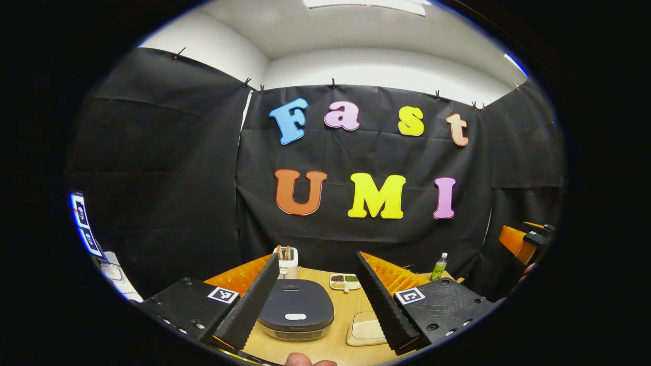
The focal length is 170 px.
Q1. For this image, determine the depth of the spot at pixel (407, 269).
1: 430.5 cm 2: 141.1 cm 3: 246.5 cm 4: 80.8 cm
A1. 4

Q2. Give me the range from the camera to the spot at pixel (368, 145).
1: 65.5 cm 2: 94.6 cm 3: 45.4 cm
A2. 2

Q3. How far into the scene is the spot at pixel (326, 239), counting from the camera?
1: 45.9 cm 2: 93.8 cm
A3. 2

